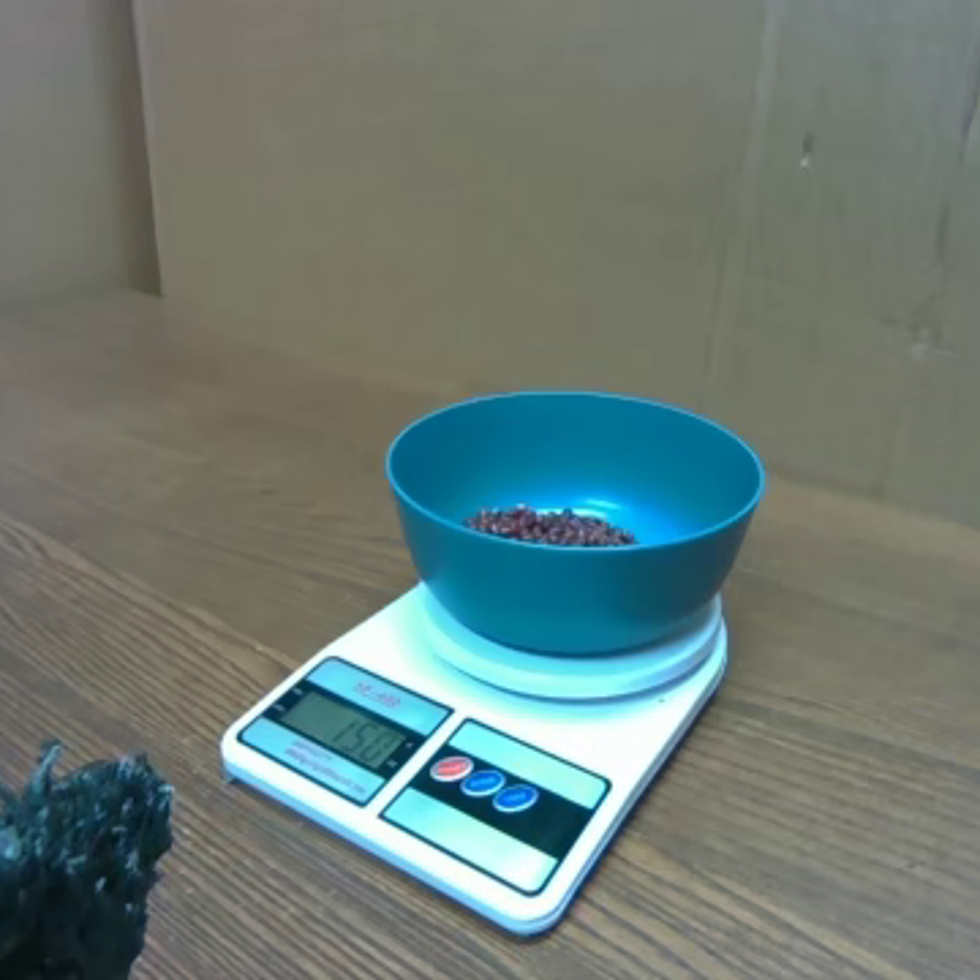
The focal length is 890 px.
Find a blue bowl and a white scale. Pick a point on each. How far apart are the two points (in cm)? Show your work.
Blue bowl: at (616, 458), depth ≈ 47.3 cm
White scale: at (464, 749), depth ≈ 34.2 cm
Offset in the image plane ≈ 13.2 cm
Depth offset = 47.3 - 34.2 = 13.1 cm
Total distance = √(offset in the image plane² + depth offset²) = √(13.2² + 13.1²) = 18.6 cm
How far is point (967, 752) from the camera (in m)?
0.39
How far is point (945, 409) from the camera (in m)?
0.59
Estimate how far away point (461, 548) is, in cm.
33.4
